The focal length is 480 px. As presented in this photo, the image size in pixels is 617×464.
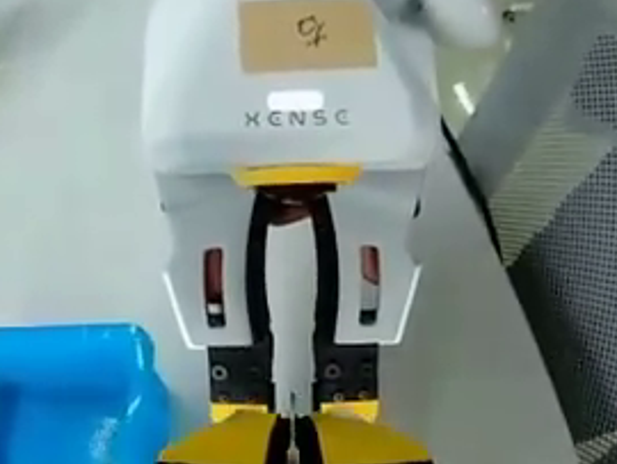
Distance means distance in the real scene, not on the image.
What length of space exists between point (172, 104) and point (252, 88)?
1.6 centimetres

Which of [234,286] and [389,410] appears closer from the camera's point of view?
[234,286]

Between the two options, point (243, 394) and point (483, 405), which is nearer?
point (243, 394)

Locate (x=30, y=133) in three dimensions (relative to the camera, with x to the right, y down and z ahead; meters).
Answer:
(-0.249, -0.085, 0.376)

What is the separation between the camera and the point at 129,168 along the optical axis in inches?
13.32

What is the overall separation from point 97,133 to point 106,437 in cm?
25.8

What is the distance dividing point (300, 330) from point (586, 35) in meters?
0.24

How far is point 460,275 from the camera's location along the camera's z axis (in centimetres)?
26.4

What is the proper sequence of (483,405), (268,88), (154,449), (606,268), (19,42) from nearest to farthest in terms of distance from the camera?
1. (268,88)
2. (154,449)
3. (483,405)
4. (606,268)
5. (19,42)

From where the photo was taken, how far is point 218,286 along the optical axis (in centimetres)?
15.7

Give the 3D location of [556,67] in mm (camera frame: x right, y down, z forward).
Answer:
(160, -102, 268)

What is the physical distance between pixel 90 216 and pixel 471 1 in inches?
11.36

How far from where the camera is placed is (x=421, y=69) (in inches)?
4.01

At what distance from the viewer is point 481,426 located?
8.12 inches

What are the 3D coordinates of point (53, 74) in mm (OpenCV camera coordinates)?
(-274, -166, 448)

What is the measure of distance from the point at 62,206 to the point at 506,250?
0.32 metres

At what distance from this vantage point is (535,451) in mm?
194

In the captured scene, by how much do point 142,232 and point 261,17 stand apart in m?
0.24

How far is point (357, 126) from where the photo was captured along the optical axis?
3.42 inches

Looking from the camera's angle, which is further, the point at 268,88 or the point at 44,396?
the point at 44,396

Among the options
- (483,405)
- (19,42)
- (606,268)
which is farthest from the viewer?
(19,42)

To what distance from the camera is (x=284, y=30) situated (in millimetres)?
84

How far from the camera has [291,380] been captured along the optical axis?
0.752 feet
